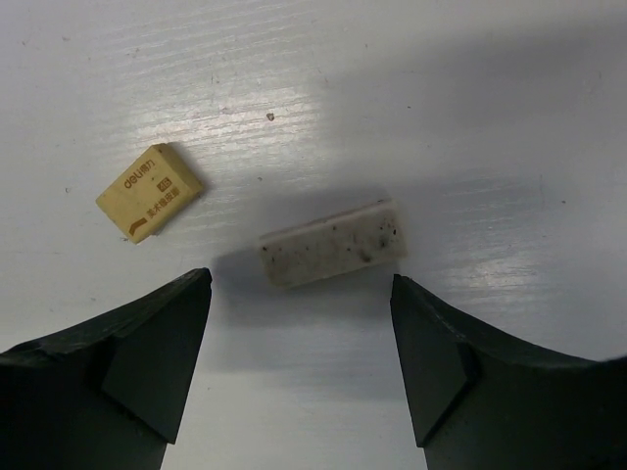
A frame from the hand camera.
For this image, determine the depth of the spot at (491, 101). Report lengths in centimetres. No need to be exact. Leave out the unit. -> 13
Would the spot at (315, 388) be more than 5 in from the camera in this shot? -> Yep.
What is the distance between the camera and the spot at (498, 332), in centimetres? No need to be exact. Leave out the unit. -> 9
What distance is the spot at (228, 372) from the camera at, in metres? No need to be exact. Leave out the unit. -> 0.17
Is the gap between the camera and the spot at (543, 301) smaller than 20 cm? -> Yep.
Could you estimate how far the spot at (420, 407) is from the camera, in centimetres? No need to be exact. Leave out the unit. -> 11
